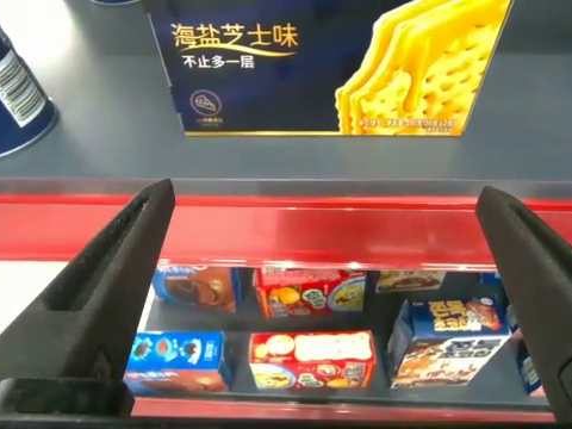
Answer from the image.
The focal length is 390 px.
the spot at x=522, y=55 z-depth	26.9 centimetres.
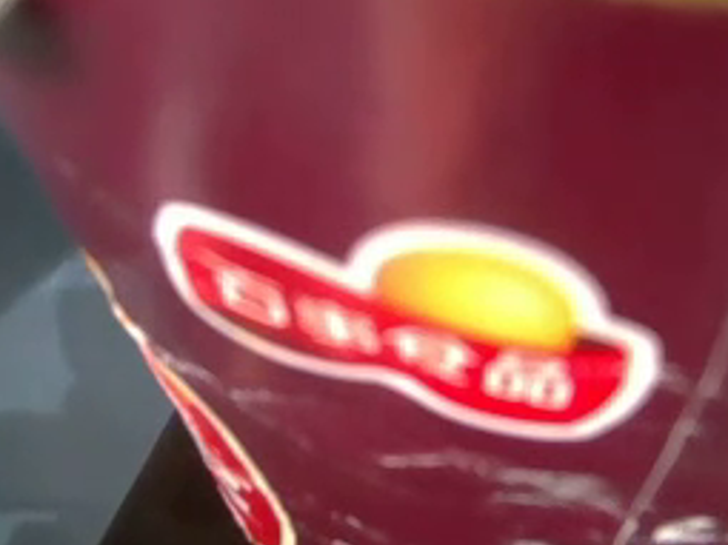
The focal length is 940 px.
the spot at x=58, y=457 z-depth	24.0 centimetres.
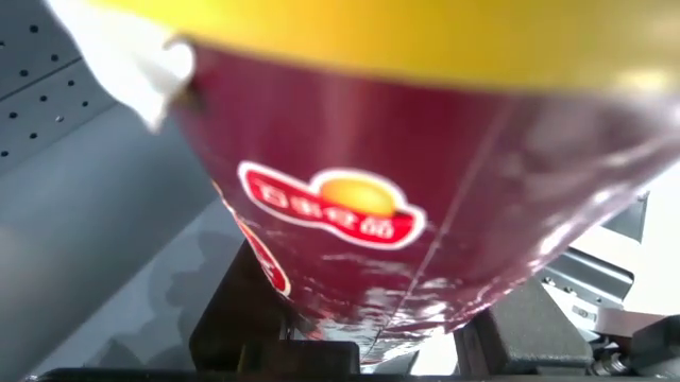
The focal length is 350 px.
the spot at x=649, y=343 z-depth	30.6 centimetres.
